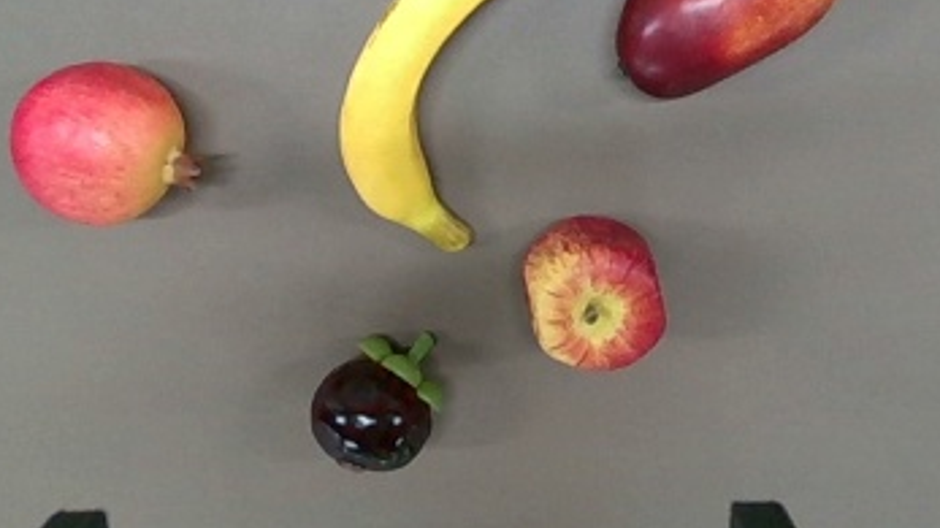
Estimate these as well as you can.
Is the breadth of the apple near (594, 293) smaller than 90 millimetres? yes
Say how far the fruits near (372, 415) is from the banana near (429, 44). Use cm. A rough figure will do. 18 centimetres
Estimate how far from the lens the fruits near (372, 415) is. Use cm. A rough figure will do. 52 centimetres
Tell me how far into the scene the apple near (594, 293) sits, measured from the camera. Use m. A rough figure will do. 0.49 metres
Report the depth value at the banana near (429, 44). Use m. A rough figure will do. 0.49 metres
